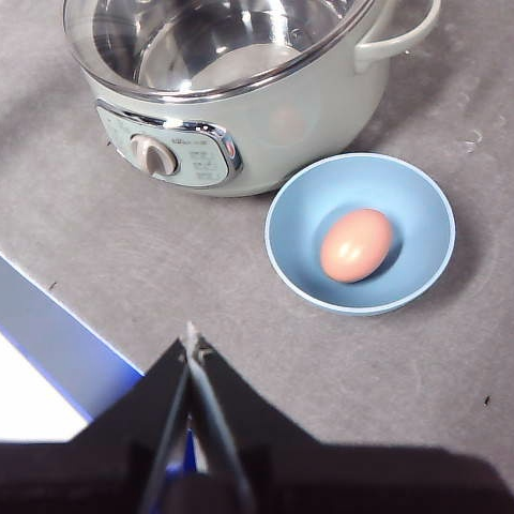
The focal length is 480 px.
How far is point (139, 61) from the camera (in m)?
0.45
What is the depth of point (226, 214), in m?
0.43
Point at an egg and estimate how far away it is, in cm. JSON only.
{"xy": [357, 244], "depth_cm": 34.0}
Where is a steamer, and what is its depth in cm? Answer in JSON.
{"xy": [269, 119], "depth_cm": 32.6}
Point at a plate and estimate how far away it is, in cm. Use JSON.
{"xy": [301, 269], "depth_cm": 36.4}
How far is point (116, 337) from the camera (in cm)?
40.4
